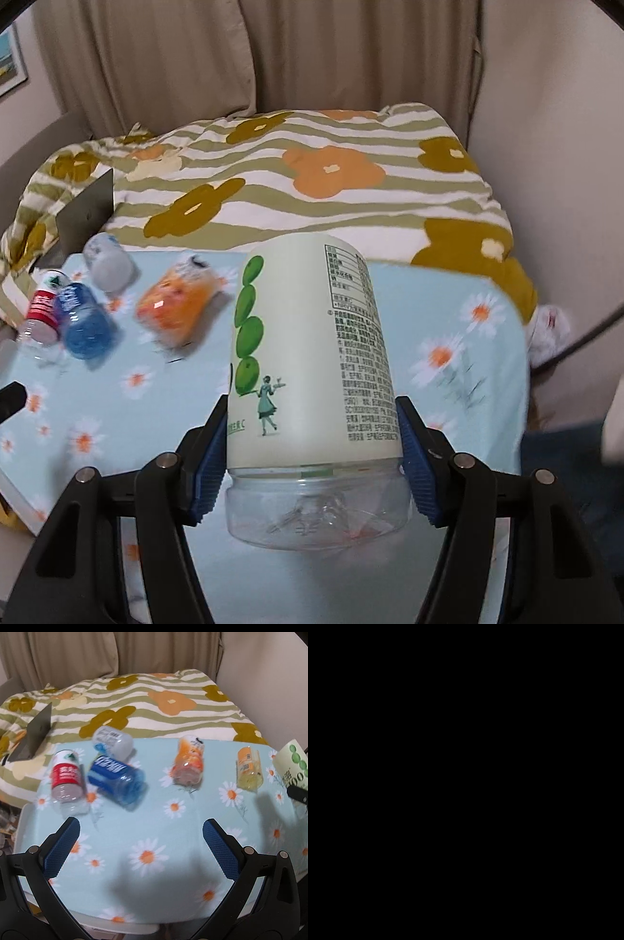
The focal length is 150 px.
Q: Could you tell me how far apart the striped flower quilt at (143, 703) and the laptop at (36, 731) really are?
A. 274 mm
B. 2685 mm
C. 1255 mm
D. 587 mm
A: D
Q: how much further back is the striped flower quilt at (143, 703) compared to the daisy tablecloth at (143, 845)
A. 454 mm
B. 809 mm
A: A
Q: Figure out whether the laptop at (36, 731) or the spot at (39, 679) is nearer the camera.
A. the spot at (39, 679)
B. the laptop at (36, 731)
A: B
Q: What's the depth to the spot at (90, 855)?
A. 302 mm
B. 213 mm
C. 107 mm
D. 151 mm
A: B
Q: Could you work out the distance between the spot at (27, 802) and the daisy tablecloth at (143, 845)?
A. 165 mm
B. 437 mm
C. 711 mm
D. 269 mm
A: C
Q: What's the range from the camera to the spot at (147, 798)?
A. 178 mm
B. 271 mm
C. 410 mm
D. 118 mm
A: B
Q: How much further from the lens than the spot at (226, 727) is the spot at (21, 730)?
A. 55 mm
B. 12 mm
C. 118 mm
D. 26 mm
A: C
